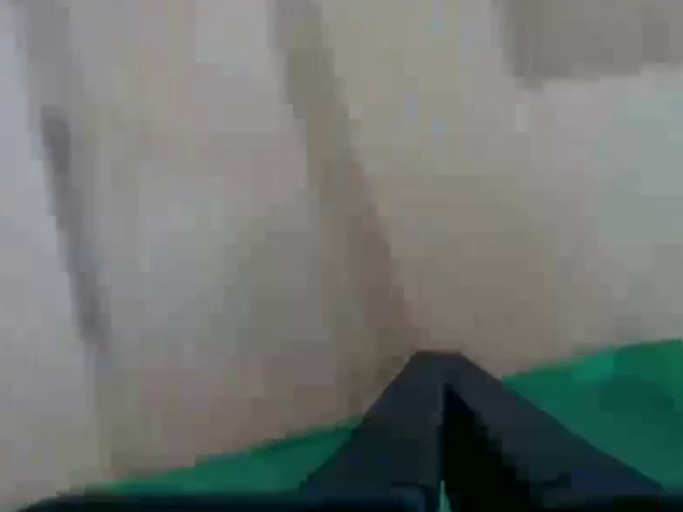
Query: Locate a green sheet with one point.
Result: column 617, row 420
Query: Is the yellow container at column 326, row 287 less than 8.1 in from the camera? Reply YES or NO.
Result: I don't see the yellow container anywhere in the frame.
